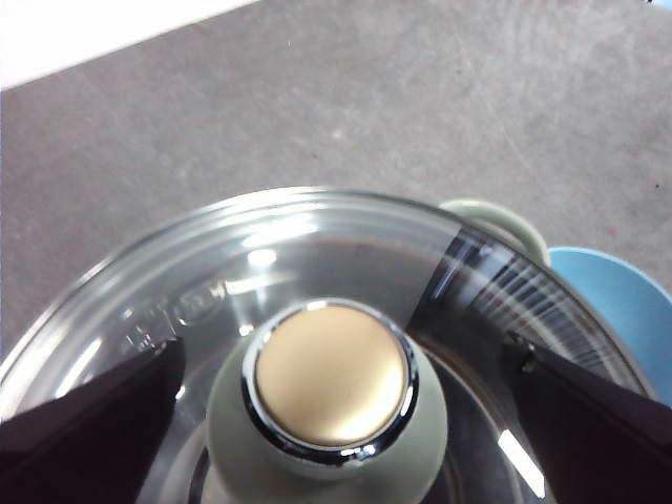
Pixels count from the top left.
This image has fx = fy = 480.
Input: what is distance of the knob seen at (331, 390) to the camera
(in inches)
Output: The depth is 5 in.
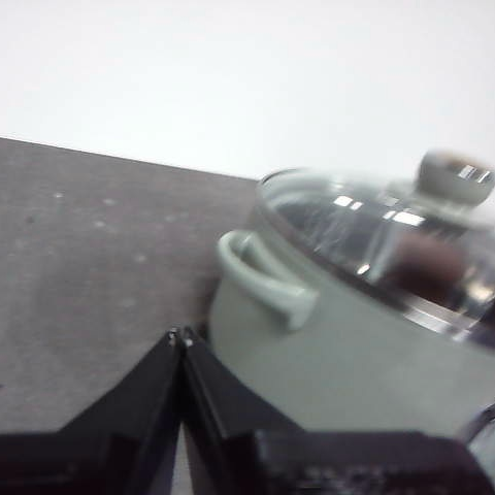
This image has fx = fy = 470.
Input: what is distance of the steamer seen at (327, 330) to the camera
(in inches)
Output: The depth is 10 in.
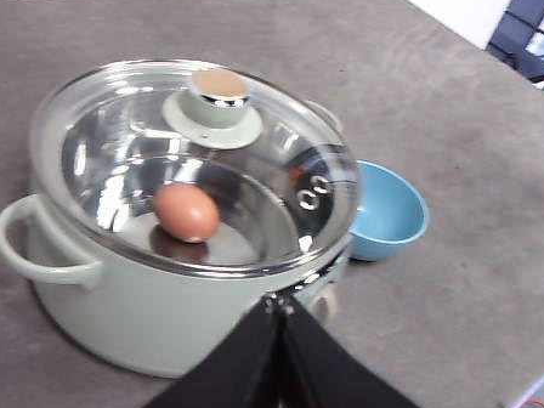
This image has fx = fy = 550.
Input: what is distance of the reddish-brown egg seen at (185, 213) to the camera
(in inches)
Output: The depth is 17 in.
